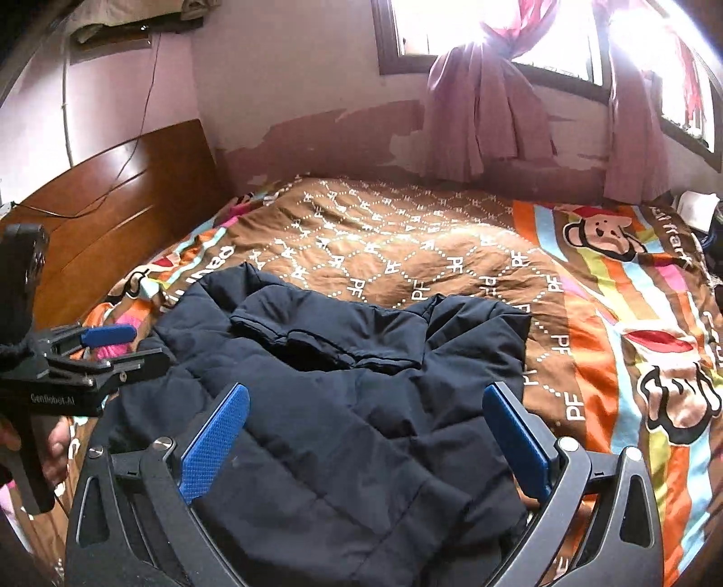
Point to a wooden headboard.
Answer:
(113,216)

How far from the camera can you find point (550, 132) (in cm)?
67.7

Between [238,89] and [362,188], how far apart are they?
32.46 inches

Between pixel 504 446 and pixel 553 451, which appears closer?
pixel 553 451

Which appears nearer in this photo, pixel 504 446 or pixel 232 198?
pixel 504 446

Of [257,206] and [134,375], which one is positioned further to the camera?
[257,206]

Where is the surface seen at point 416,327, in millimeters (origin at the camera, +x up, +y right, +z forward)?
(-27, 64, 331)

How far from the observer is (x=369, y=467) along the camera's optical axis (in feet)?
0.658

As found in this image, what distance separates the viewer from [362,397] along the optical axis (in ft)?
0.873

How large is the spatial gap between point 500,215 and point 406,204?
280mm

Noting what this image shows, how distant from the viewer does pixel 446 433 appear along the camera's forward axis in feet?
0.691

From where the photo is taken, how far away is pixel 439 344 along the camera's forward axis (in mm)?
307

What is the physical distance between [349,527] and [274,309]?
27.5 centimetres

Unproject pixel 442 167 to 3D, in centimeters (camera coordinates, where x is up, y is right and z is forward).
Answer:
(46.6, 26.7, 83.6)

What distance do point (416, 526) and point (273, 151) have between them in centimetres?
133.1

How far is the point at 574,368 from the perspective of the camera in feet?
0.820

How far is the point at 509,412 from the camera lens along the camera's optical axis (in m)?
0.087

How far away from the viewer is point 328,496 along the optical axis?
0.598 feet

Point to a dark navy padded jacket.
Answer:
[406, 361]
